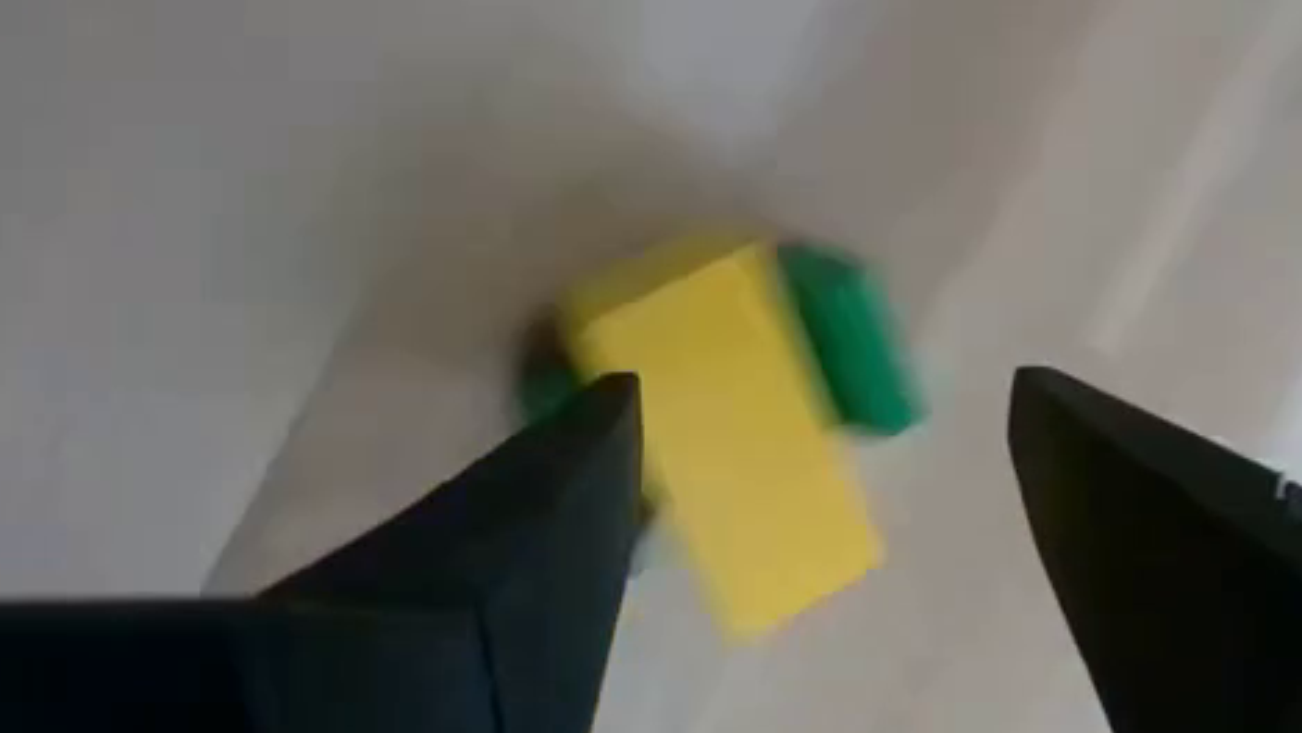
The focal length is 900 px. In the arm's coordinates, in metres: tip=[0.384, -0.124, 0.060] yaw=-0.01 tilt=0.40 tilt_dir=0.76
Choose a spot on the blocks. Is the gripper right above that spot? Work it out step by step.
Blocks: pixel (731, 423)
Going straight down, the gripper lands at: (737, 377)
Error right in the picture ~ 0.000 m
Error up in the picture ~ -0.007 m
Picture right, in the arm's axes = (cos(yaw), sin(yaw)) = (cos(-0.01), sin(-0.01)) = (1.000, -0.010)
Picture up, in the arm's axes = (-sin(yaw), cos(yaw)) = (0.010, 1.000)
Move = error right * picture right + error up * picture up = 0.000 * (1.000, -0.010) + (-0.007) * (0.010, 1.000) = (0.000, -0.007) m
Target = tip + move = (0.384, -0.124) + (0.000, -0.007) = (0.384, -0.131) m
Length of the move = sqrt(0.000**2 + (-0.007)**2) = 0.007 m
Lined up (within 0.02 m)? 0.007 < 0.02, so yes
